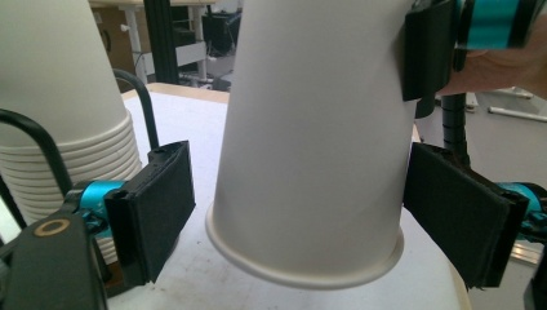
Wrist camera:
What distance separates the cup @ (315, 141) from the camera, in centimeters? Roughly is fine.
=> 8 centimeters
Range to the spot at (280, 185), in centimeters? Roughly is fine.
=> 9 centimeters
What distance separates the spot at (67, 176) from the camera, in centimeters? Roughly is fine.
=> 14 centimeters
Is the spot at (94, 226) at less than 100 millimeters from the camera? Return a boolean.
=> true
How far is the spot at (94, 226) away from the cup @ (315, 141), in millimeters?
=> 63 millimeters
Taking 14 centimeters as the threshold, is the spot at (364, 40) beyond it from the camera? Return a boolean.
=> false
